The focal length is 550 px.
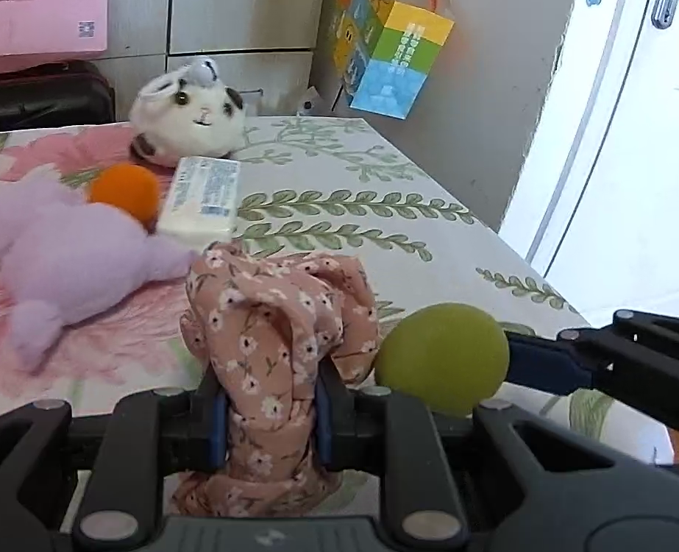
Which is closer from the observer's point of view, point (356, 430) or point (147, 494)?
point (147, 494)

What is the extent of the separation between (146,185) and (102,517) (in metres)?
0.249

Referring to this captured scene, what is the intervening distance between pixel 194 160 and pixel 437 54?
0.565m

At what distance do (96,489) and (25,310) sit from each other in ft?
0.572

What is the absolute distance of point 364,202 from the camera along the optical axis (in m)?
0.385

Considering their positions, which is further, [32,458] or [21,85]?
[21,85]

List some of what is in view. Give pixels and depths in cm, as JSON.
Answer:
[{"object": "floral bedspread", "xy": [371, 212], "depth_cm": 37.7}, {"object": "purple plush", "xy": [70, 263], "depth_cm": 22.5}, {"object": "pink floral cloth", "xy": [283, 315], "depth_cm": 12.4}, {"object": "orange ball", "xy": [125, 190], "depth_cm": 27.6}, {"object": "colourful bag", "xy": [390, 61], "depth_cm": 78.1}, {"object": "white hamster plush", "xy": [187, 120], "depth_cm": 32.6}]

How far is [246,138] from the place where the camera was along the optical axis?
431 millimetres

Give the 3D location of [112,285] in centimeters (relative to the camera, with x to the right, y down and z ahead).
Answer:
(-10.2, 0.5, 23.5)

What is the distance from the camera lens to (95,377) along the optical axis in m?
0.217

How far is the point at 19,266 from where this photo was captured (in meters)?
0.221

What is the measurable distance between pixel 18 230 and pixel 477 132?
67.8 centimetres

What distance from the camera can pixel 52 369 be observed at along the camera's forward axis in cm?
21.4

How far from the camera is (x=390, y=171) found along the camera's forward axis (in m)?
0.435

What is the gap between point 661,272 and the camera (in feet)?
3.539

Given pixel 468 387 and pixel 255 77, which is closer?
pixel 468 387

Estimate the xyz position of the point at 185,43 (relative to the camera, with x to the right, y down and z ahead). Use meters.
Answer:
(-0.299, -0.465, 0.995)

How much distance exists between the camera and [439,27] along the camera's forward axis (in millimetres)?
738
